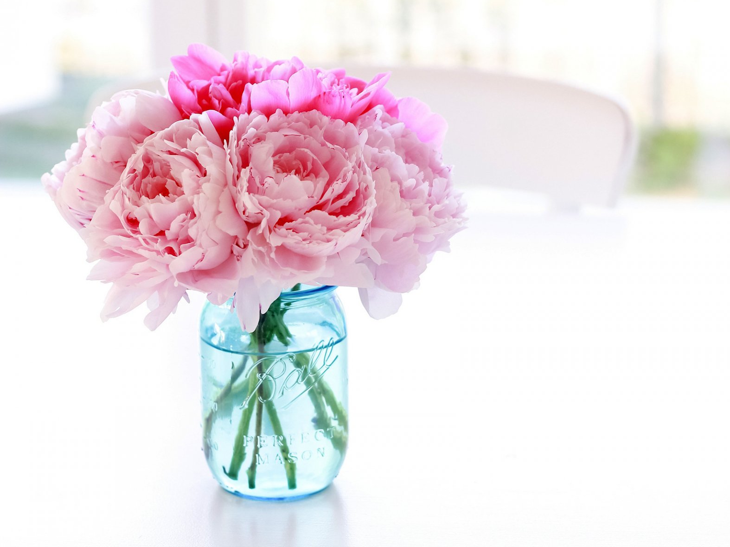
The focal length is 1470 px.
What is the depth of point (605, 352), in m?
1.031
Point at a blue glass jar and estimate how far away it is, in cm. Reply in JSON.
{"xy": [275, 396], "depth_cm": 78.8}
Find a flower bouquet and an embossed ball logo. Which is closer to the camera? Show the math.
Flower bouquet: at (260, 237), depth ≈ 71.4 cm
Embossed ball logo: at (289, 374), depth ≈ 78.8 cm
Depths: 71.4 < 78.8
Closer: flower bouquet
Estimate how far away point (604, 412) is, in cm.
93.1
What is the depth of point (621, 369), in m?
0.998
